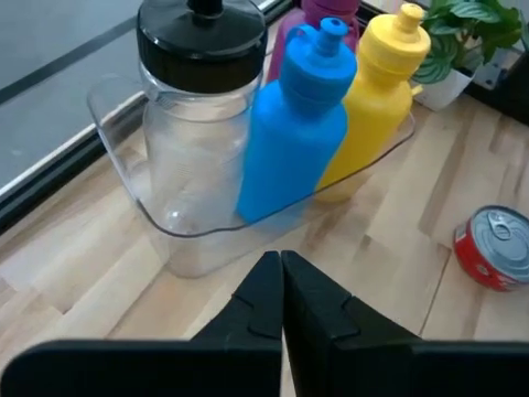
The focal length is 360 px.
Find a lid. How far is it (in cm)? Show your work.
Pixel: (203, 36)
Endpoints: (138, 46), (266, 46)
Size in the image = 266 − 138 = 128 px
Actual size ≈ 6.3 cm
Distance = focal length × actual size / size in the image = 360 × 6.3 / 128 = 17.7 cm
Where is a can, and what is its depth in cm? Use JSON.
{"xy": [501, 244], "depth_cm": 35.4}
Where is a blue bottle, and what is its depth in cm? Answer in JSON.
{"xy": [298, 115], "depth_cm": 24.3}
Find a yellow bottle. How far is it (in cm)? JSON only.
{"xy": [393, 44], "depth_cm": 24.3}
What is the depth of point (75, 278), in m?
0.304
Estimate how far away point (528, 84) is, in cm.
48.3
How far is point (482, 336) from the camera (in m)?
0.332
